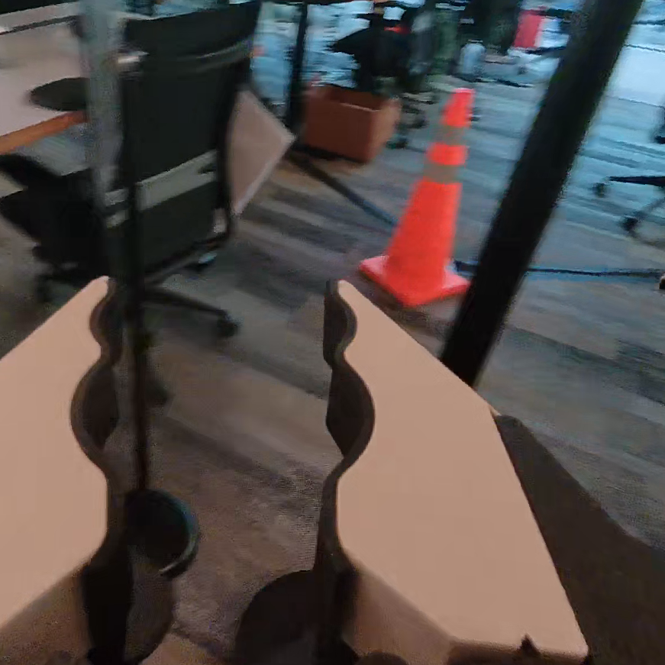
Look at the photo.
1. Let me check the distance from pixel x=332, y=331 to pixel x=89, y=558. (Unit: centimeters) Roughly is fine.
about 7 centimeters
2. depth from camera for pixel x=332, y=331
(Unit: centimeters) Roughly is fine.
about 12 centimeters
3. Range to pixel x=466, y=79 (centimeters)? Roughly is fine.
about 488 centimeters
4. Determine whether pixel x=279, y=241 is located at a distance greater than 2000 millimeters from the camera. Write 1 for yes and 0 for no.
1
